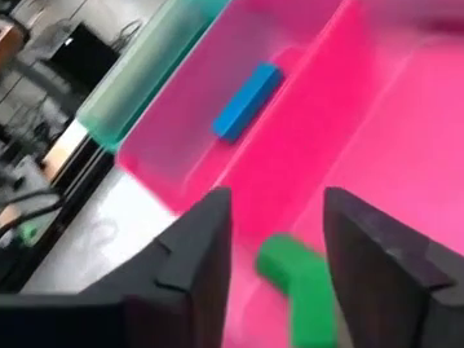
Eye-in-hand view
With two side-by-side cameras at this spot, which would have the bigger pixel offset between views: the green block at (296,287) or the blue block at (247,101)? the green block
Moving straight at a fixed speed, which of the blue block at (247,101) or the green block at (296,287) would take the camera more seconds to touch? the blue block
